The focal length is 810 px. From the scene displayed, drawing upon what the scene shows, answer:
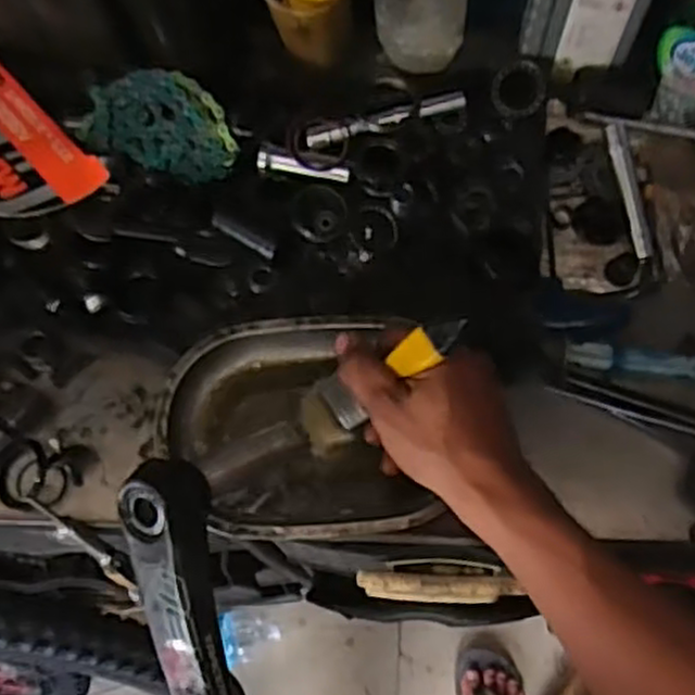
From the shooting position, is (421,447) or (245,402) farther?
(245,402)

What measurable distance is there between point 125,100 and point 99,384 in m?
0.212

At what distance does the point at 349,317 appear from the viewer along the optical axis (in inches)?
23.24

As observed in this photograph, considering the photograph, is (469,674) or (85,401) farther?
(469,674)

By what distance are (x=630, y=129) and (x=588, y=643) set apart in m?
0.416

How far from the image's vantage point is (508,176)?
64.6cm

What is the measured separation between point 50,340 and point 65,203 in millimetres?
103

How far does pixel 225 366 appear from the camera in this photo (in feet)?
1.938

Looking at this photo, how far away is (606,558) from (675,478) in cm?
18.7

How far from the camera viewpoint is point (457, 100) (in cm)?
64.5

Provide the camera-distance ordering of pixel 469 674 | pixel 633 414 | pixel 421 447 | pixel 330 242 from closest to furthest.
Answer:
pixel 421 447 → pixel 633 414 → pixel 330 242 → pixel 469 674

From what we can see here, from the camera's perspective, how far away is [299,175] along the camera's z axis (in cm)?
63.8

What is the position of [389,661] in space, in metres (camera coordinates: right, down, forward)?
(0.070, 0.531, 1.308)

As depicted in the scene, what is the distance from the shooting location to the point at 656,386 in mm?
579

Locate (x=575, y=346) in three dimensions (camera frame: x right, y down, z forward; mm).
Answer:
(166, 0, 584)

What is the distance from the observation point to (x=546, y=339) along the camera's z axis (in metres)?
0.589

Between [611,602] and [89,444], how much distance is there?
1.277ft

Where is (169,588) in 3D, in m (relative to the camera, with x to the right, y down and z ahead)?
(-0.099, 0.135, 0.446)

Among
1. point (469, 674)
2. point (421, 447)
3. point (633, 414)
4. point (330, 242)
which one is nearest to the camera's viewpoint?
point (421, 447)

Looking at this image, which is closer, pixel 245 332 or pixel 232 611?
pixel 245 332

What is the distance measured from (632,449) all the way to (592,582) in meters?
0.202

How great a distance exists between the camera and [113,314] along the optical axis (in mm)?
614

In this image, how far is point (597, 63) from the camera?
638 millimetres
